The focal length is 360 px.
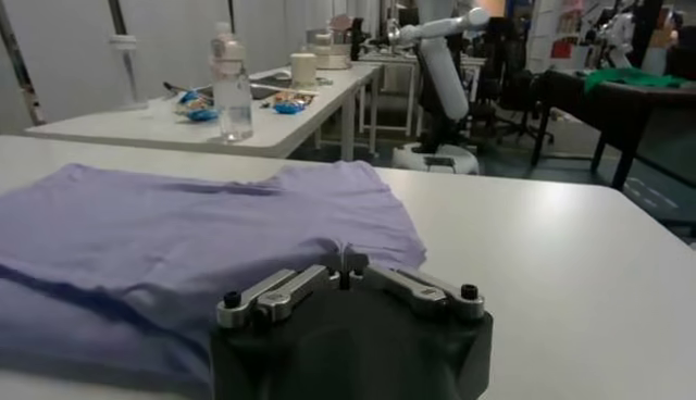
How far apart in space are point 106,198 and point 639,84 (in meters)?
2.446

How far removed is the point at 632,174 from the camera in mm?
2805

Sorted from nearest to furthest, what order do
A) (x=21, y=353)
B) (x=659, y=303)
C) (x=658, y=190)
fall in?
(x=21, y=353) → (x=659, y=303) → (x=658, y=190)

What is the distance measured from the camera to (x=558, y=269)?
1.196 ft

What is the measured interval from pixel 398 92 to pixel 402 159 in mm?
2763

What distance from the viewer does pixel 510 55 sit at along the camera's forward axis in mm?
3415

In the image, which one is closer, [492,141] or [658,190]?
[658,190]

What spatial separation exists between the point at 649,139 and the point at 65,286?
2.765 meters

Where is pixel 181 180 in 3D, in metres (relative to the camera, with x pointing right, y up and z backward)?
(-0.251, 0.034, -0.527)

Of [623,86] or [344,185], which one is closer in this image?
[344,185]

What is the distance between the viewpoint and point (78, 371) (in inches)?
9.88

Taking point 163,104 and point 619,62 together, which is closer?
point 163,104

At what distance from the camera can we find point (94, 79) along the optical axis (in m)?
1.733

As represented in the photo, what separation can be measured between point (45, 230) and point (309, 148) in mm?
2872

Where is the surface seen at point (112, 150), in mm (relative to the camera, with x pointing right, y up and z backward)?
(-454, 101, -678)

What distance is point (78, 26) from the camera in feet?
5.379

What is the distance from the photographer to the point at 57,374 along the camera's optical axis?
0.814 ft

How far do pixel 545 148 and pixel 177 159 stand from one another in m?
3.438

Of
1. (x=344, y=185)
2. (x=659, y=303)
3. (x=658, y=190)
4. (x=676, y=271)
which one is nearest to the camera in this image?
(x=659, y=303)

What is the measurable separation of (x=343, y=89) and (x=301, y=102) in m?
0.396

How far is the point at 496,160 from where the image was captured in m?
3.088

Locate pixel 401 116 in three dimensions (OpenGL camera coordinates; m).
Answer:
(0.573, 1.001, -4.142)

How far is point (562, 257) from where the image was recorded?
0.383 metres
